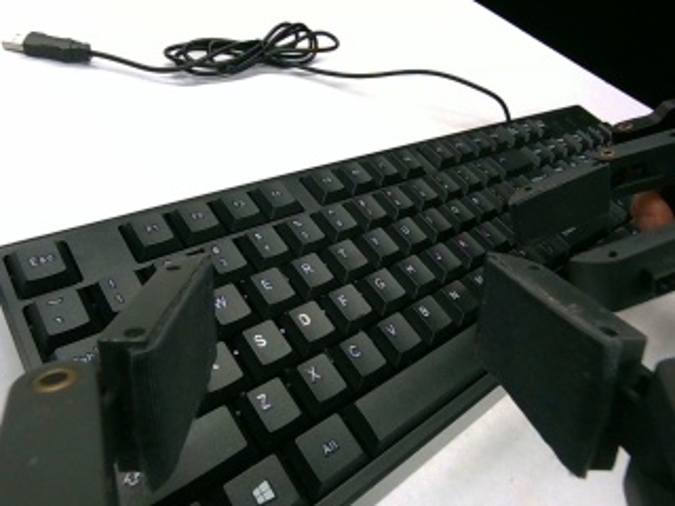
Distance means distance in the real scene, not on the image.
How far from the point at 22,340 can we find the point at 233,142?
6.15 inches

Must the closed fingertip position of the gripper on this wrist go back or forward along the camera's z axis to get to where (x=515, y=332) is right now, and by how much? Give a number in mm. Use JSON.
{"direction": "back", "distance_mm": 24}

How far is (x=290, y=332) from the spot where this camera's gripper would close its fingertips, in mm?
56

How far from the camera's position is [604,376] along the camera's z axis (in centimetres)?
7.0

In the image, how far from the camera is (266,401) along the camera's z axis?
0.140 meters

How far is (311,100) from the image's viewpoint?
1.022 ft

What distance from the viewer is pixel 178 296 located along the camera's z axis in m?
0.081

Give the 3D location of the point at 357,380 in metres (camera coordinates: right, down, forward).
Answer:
(0.007, 0.044, 0.157)

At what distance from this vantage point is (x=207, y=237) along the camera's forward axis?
177mm

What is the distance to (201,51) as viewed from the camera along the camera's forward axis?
303 mm

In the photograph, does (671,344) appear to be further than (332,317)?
Yes

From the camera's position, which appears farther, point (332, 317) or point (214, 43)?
point (214, 43)

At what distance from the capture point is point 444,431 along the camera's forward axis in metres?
0.173

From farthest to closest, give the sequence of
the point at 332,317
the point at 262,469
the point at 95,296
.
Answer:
the point at 332,317 > the point at 95,296 > the point at 262,469

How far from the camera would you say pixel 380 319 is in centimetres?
18.2

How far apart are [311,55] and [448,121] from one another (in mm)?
114

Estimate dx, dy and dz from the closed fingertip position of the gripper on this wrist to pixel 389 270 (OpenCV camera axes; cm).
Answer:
(1.8, 0.0, 8.3)

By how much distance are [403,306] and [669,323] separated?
0.177 meters

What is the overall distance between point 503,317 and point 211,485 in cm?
9.3

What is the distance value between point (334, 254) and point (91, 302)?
9.2 centimetres

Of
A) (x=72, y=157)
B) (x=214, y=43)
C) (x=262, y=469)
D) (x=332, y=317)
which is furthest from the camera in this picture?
(x=214, y=43)

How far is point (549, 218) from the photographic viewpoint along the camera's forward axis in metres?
0.203

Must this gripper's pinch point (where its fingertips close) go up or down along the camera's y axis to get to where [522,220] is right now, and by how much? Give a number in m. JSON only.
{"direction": "up", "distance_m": 0.022}

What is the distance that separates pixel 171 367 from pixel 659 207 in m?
0.214

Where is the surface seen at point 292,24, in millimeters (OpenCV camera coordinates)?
(-33, -167, 331)

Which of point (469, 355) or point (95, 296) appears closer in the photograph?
point (95, 296)

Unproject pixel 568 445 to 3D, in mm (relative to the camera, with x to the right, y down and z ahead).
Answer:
(39, 32, 79)
